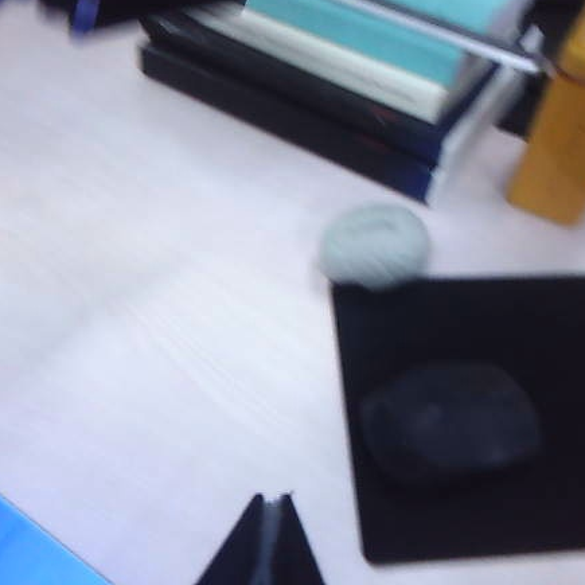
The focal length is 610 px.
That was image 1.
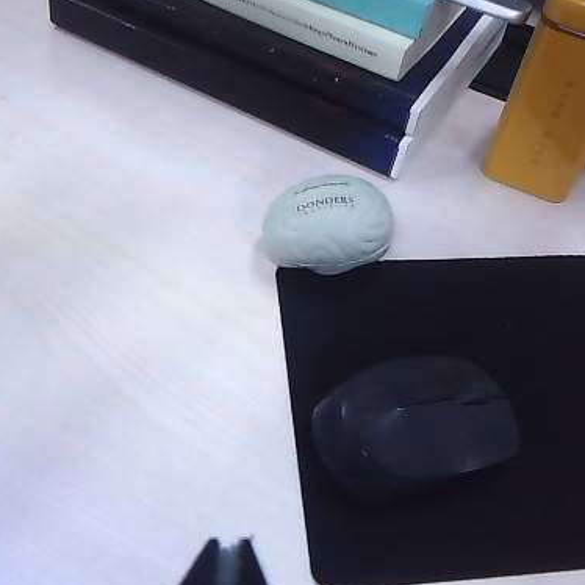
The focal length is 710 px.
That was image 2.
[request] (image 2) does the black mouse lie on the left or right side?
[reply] right
